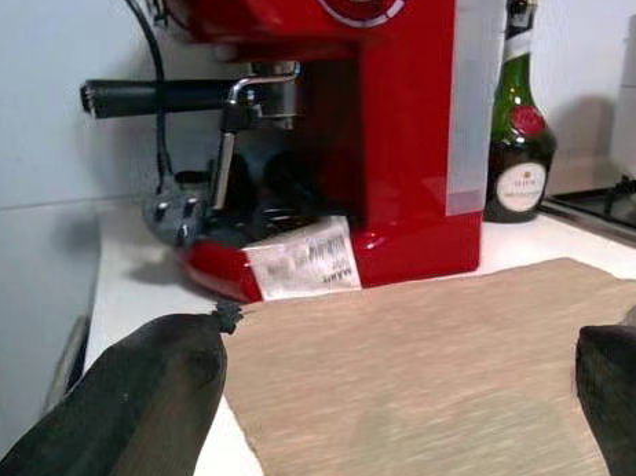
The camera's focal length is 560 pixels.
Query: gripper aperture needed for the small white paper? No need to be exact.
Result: approx. 5 cm
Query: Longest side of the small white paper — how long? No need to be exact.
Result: approx. 7 cm
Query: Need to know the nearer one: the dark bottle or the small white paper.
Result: the small white paper
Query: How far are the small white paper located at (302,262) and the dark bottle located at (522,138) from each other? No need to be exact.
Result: approx. 30 cm
